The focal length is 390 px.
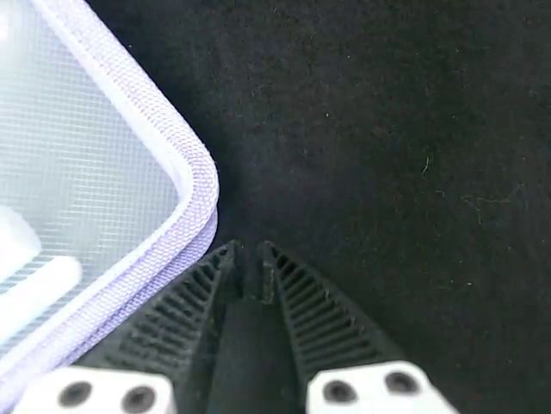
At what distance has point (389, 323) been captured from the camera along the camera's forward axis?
0.599 feet

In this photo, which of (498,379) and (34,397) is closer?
(34,397)

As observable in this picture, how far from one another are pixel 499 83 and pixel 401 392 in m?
0.17

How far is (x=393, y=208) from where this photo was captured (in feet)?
0.61

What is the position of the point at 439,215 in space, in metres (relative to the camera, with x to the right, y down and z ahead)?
(0.081, 0.005, 0.187)

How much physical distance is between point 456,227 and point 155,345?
0.15m

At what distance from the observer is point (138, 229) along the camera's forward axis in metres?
0.18

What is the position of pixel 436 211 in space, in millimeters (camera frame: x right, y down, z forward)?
(79, 3, 187)

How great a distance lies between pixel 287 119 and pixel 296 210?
43 mm

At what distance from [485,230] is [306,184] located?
0.292 ft

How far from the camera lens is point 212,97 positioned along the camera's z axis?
18.1cm

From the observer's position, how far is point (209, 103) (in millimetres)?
181

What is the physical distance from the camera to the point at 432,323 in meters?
0.19

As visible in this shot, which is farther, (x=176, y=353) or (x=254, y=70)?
(x=254, y=70)

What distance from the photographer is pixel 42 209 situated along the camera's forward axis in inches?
6.87

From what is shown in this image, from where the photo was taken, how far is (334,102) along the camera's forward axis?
0.18 meters

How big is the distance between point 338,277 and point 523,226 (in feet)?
0.31

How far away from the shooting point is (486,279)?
189 millimetres

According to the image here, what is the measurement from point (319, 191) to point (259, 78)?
6.0 centimetres

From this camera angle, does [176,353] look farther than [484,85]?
No

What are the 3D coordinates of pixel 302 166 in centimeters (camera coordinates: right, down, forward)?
(1.5, -1.8, 18.2)
